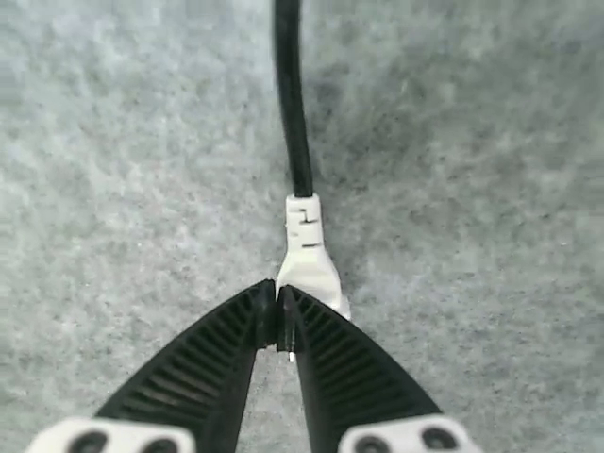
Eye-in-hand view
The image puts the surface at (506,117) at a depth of 10.8 cm.
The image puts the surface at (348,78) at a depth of 10.4 cm.
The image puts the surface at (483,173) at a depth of 11.5 cm.
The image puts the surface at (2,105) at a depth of 11.0 cm.
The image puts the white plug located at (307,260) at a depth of 12.1 cm.
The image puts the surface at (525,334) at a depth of 14.3 cm.
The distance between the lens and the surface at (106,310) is 14.2 cm.
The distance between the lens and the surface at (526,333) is 14.3 cm.
